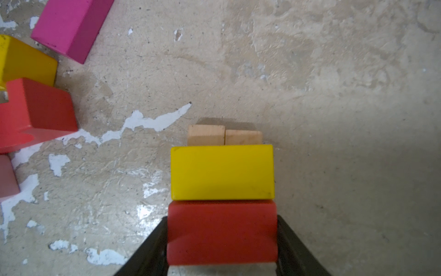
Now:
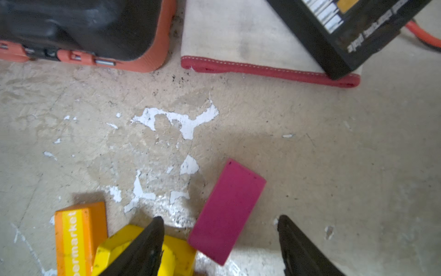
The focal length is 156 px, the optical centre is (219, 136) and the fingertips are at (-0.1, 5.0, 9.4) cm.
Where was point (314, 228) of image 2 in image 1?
[165, 32]
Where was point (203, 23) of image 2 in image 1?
out of view
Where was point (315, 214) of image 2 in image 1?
[165, 21]
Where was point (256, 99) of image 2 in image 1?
out of view
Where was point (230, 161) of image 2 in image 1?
out of view
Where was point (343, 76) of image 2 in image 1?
out of view
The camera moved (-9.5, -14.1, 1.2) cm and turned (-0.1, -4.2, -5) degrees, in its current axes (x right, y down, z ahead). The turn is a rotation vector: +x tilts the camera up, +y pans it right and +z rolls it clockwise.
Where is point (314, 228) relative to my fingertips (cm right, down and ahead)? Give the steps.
Match in image 1: (165, 32)
Lens distortion: small
Corrected for the turn = (165, 32) rotated by (0.1, 4.2, 5) degrees = (186, 30)
Parallax in y = 30 - 228 = -198 px
Pixels from centre = 30 - 136 = -106 px
Depth = (focal length * move down - pixels from centre * move ahead) / parallax = (156 * (-14.1) - (-106) * 1.2) / (-198) = (-2199.6 - (-127.2)) / (-198) = -2072.4 / (-198) = 10.5 cm
Right of the camera ≈ 6.4 cm
Down from the camera ≈ 5.8 cm
Offset = (right, down, depth) - fingertips = (6.4, 5.8, 10.5) - (-0.1, 5.0, 9.4) = (6.5, 0.8, 1.1) cm
Between the fingers? no
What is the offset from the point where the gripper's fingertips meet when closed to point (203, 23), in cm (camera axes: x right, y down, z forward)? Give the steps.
Match in image 1: out of view, so can't triangulate
Estimated depth ≈ 11.3 cm
Right of the camera ≈ -1.2 cm
Down from the camera ≈ -7.7 cm
Offset = (right, down, depth) - fingertips = (-1.2, -7.7, 11.3) - (-0.1, 5.0, 9.4) = (-1.1, -12.7, 1.9) cm
Between the fingers? no
